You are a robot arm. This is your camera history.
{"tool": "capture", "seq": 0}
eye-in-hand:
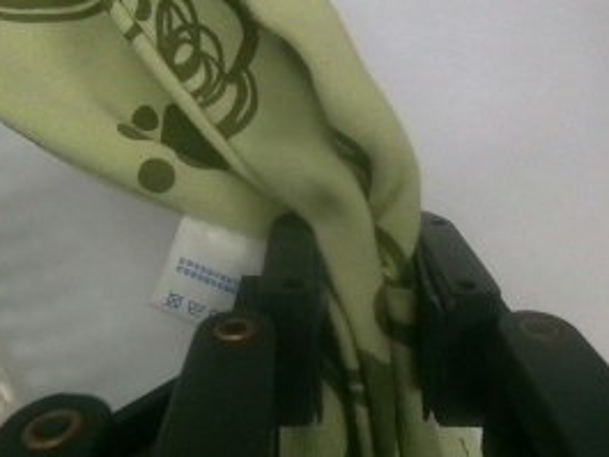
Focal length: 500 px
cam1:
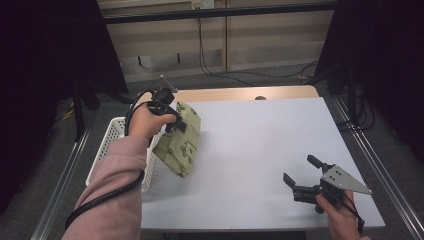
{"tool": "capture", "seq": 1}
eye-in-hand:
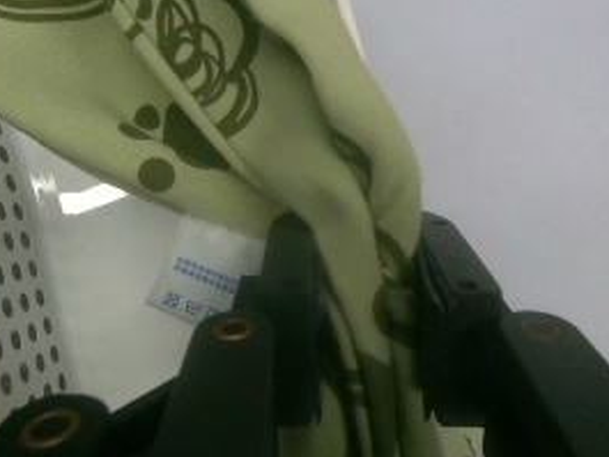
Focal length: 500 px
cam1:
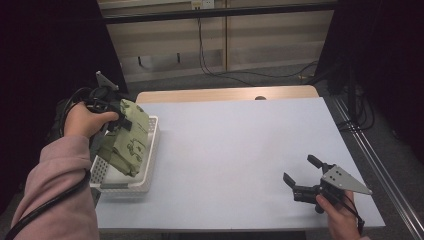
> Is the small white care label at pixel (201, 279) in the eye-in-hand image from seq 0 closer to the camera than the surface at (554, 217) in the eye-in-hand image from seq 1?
yes
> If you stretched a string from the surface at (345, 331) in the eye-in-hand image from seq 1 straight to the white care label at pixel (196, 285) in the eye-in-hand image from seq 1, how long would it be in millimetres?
47 millimeters
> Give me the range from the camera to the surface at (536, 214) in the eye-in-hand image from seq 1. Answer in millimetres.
302 millimeters
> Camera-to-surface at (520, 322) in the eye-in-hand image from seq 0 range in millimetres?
73 millimeters
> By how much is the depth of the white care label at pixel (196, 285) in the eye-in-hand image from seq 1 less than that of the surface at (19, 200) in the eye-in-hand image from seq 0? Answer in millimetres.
87 millimeters
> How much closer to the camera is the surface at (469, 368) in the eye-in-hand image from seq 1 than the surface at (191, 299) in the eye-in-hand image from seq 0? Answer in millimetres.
43 millimeters
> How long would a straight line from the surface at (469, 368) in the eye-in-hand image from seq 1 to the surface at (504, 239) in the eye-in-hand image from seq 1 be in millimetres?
240 millimeters
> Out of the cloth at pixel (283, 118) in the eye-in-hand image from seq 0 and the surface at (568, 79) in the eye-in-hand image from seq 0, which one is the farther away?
the surface at (568, 79) in the eye-in-hand image from seq 0
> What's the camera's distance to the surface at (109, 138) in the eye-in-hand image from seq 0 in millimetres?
106 millimeters
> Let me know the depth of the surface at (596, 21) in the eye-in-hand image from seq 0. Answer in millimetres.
307 millimeters
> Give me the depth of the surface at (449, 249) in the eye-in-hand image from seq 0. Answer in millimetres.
90 millimeters
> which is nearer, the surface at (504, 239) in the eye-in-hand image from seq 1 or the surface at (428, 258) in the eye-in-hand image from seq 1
the surface at (428, 258) in the eye-in-hand image from seq 1
